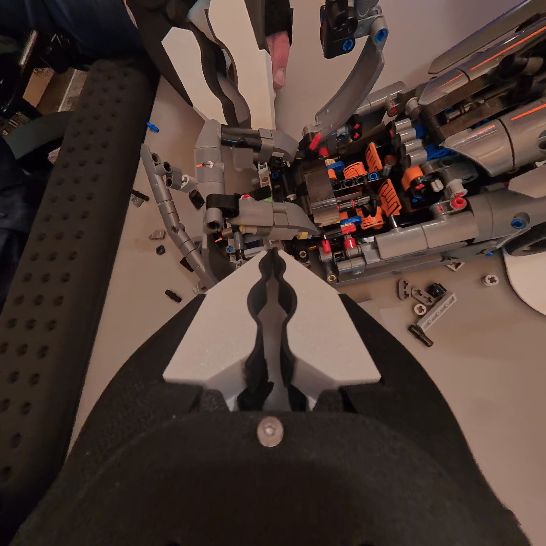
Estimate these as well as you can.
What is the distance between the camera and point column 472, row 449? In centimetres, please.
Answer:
13.5 centimetres
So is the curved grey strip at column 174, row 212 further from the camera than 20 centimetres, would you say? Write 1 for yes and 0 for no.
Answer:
0
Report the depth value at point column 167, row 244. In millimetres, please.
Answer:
223 millimetres
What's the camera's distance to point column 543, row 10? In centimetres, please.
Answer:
10.9 centimetres
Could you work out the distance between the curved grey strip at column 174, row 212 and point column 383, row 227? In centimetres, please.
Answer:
13.9 centimetres
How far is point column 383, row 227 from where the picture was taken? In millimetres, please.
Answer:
149 millimetres
